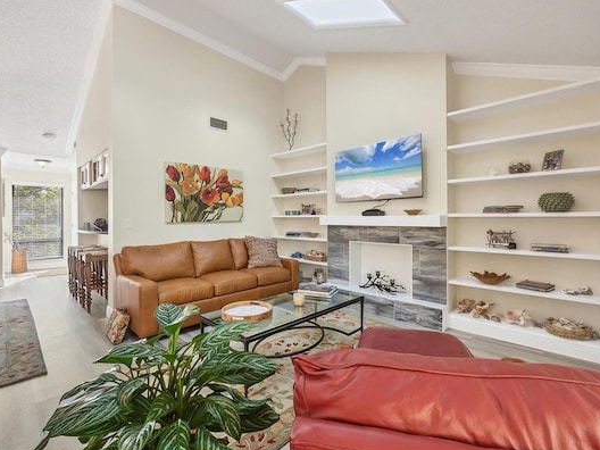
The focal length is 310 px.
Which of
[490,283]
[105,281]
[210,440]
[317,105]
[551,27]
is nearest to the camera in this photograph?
[210,440]

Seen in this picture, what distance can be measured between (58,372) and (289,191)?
383 cm

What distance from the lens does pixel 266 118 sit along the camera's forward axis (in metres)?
5.36

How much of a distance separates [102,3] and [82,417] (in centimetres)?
454

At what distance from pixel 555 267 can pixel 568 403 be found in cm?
316

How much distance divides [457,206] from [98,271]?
183 inches

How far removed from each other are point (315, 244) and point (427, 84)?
2890mm

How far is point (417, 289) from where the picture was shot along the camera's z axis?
11.9 ft

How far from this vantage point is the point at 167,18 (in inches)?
157

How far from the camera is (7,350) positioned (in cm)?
293

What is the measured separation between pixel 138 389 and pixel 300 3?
12.3ft

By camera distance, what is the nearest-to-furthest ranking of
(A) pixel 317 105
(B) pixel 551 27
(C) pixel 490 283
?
(B) pixel 551 27
(C) pixel 490 283
(A) pixel 317 105

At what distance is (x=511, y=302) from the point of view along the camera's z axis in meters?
3.29

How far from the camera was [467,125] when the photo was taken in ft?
11.7

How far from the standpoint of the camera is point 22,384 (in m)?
2.36

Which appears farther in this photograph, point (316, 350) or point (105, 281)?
point (105, 281)

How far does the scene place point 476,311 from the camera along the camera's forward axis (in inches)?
129

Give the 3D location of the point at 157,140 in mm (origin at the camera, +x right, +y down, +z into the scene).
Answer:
(-1826, -1086, 3960)

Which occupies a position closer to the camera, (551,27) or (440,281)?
(551,27)

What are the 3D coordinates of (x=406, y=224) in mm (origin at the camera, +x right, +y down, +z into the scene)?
(1248, -7, 3605)

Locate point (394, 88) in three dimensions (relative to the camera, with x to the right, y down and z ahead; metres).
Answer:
(1.20, -1.73, 3.87)

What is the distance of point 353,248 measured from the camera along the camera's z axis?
431cm

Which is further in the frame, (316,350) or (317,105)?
(317,105)
